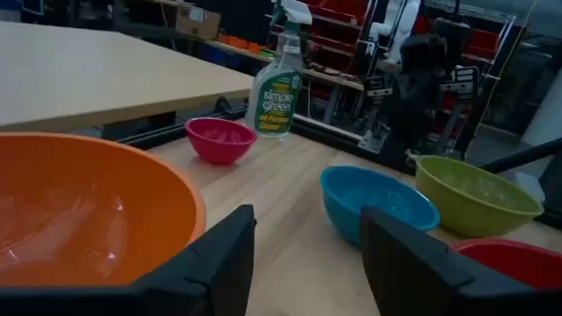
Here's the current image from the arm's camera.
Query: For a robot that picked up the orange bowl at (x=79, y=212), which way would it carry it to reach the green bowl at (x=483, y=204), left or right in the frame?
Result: right
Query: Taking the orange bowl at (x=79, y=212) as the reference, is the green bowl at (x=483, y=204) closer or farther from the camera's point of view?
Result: farther
